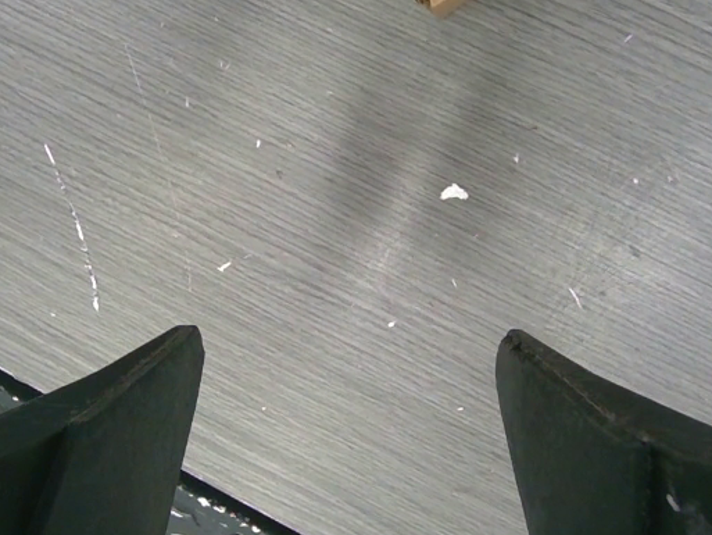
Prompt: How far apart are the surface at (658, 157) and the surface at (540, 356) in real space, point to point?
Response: About 13.8 cm apart.

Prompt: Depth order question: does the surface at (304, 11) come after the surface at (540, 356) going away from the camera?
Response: Yep.

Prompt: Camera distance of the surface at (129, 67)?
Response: Depth: 25.2 cm.

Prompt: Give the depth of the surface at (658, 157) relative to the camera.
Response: 22.1 cm, roughly.

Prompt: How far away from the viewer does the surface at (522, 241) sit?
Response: Roughly 24.1 cm from the viewpoint.

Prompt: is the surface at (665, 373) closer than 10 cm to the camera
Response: Nope.

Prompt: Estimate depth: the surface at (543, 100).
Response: Roughly 22.4 cm from the viewpoint.

